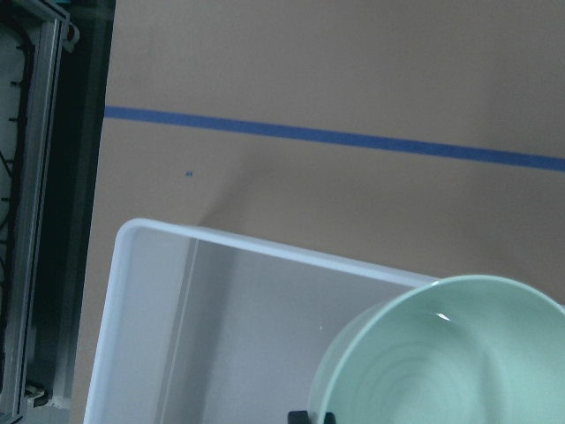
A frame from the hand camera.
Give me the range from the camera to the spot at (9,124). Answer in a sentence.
From the lens, the spot at (9,124) is about 113.8 centimeters away.
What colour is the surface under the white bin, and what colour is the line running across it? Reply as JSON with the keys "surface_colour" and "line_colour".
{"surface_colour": "brown", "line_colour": "blue"}
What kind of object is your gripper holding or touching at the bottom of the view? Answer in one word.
Bowl
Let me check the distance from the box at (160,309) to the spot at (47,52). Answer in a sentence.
Measured point to point, the box at (160,309) and the spot at (47,52) are 110.0 centimeters apart.
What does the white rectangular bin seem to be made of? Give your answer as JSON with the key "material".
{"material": "plastic"}
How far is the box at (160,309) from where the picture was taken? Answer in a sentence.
The distance between the lens and the box at (160,309) is 33.2 centimeters.
